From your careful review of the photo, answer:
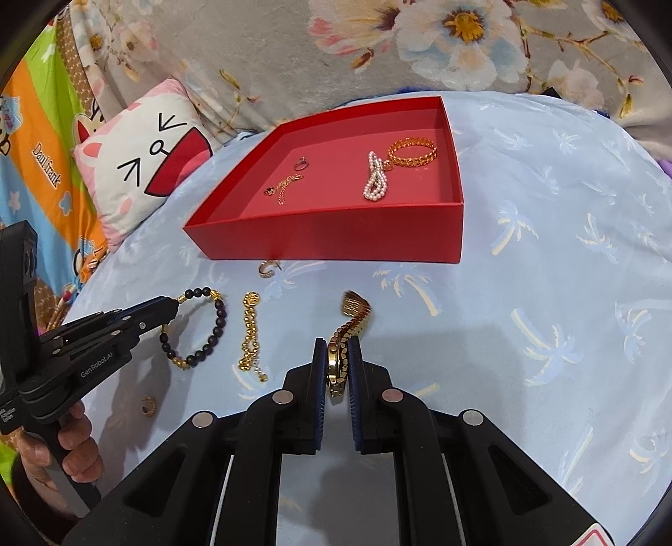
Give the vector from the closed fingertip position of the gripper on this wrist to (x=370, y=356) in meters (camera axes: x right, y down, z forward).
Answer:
(0.017, 0.005, 0.011)

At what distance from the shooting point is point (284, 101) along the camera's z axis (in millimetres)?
454

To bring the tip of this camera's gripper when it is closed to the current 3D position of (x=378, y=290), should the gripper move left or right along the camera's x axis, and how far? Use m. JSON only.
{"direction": "right", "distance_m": 0.025}

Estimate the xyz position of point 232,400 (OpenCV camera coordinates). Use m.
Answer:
(-0.067, 0.076, 0.145)

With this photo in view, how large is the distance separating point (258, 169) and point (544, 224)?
0.330 metres

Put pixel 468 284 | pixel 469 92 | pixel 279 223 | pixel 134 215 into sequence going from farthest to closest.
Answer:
pixel 134 215 → pixel 469 92 → pixel 279 223 → pixel 468 284

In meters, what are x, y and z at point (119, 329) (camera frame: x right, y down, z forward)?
(-0.137, 0.030, 0.119)

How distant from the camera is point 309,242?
18.6 cm

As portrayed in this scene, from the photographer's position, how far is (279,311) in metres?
0.180

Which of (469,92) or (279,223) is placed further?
(469,92)

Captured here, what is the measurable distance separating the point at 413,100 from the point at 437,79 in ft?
0.546

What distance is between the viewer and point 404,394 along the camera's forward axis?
0.257 ft

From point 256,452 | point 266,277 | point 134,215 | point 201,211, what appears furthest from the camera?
point 134,215

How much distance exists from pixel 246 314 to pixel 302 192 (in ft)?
0.514

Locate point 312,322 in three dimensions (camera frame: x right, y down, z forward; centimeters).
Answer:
(-1.7, 2.6, 16.7)

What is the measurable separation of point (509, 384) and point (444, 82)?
480 mm

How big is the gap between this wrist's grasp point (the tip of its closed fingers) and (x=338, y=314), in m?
0.040

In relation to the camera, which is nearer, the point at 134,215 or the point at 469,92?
the point at 469,92

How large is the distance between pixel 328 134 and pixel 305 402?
1.206ft

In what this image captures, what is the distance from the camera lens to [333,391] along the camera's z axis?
0.424 feet

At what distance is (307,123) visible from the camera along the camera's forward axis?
33.2cm

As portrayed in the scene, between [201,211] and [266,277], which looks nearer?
[266,277]

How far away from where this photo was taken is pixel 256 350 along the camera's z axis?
6.49 inches

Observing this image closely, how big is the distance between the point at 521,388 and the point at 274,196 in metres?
0.299

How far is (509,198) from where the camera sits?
0.177 metres

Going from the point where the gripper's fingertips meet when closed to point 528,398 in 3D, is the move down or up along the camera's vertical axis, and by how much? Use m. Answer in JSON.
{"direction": "down", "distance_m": 0.022}

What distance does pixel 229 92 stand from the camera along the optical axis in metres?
0.442
